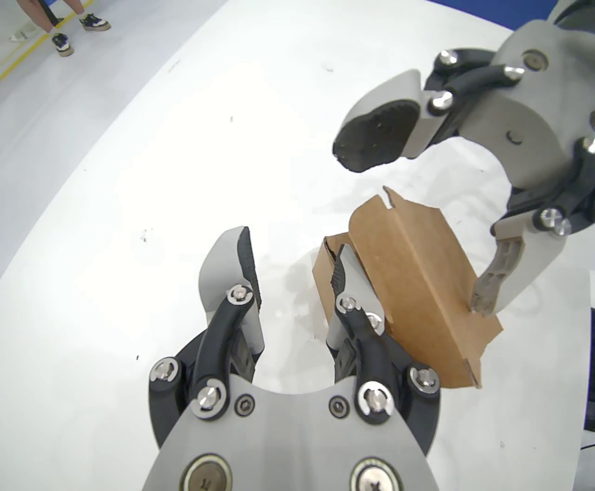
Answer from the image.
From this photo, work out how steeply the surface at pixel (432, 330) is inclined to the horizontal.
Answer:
48°
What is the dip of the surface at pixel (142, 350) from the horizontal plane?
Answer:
0°
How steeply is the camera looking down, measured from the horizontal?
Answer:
70°
